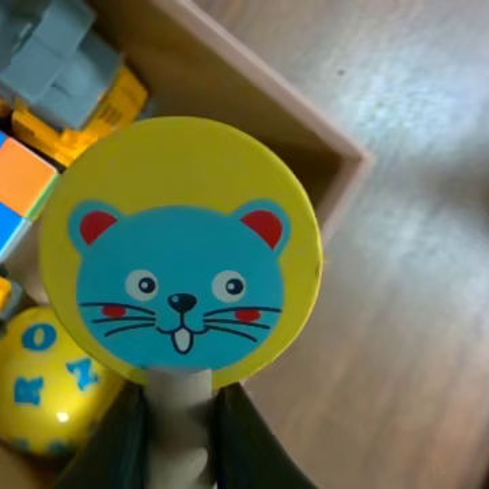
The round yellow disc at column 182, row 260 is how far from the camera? 3.1 in.
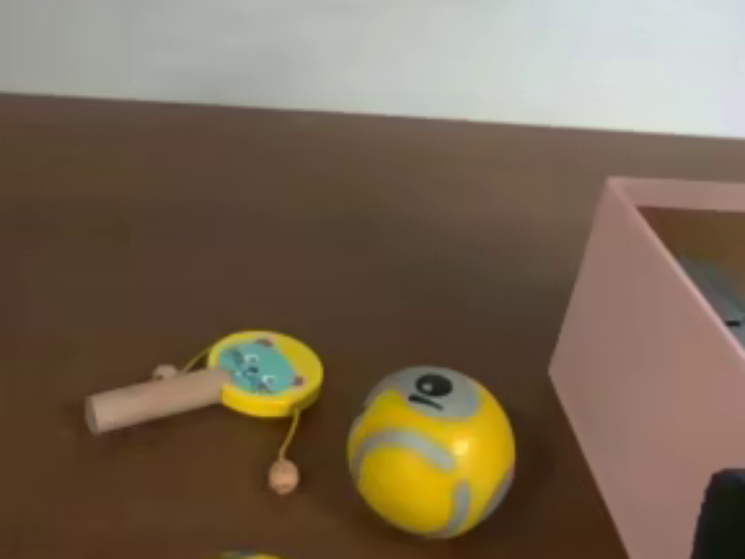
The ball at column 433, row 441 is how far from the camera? 10.8 in.
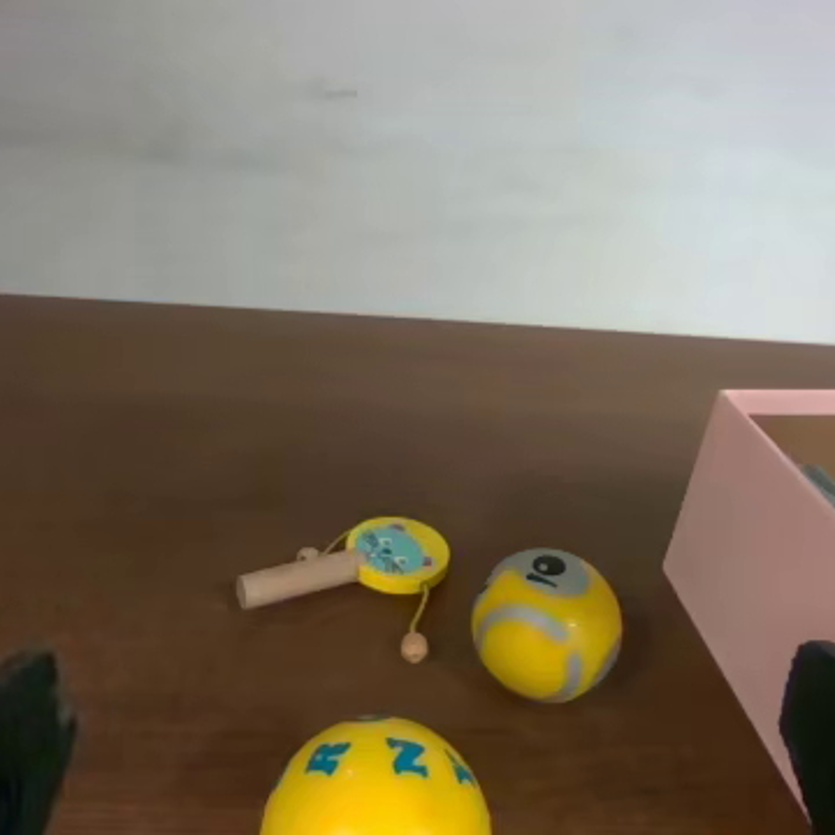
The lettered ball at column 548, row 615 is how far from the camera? 10.7 in.
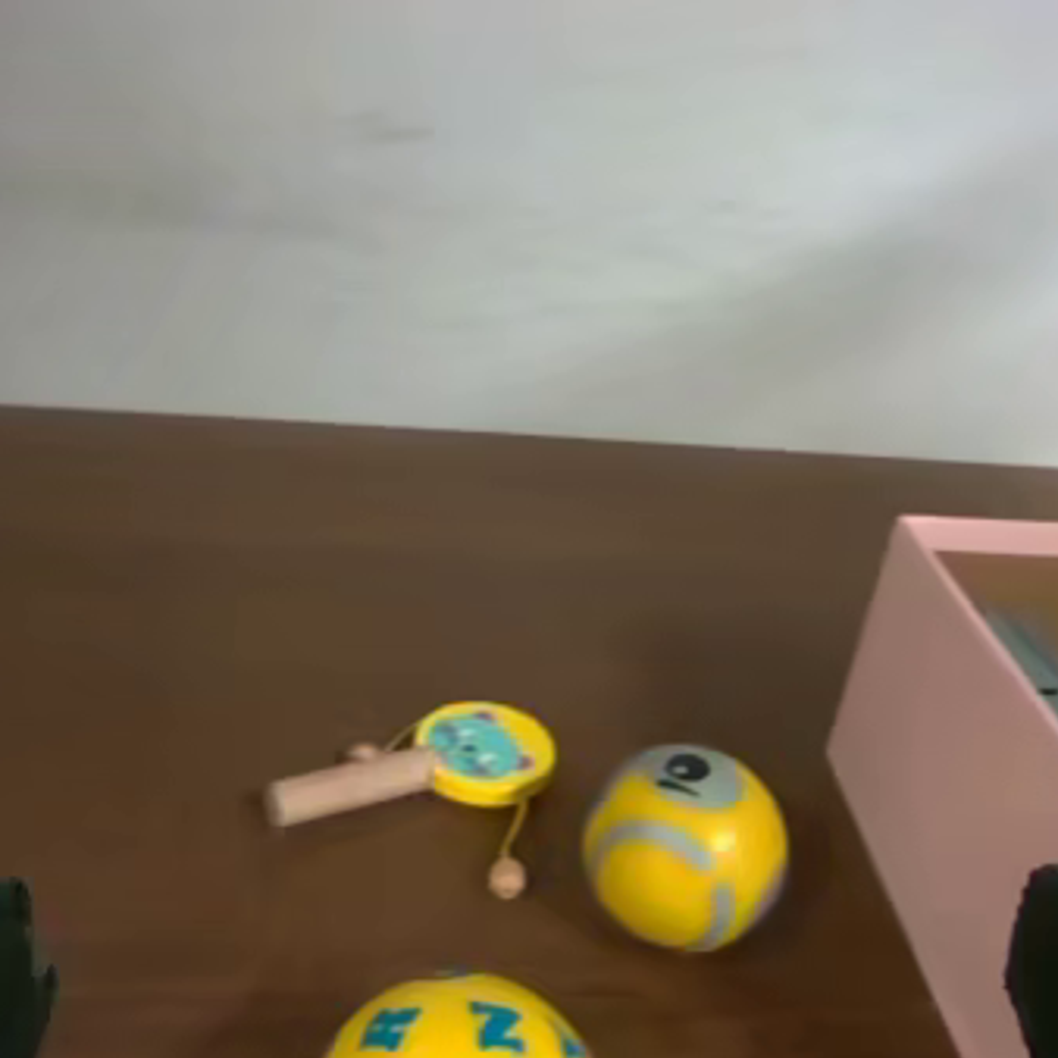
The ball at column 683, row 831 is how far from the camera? 10.8 in.
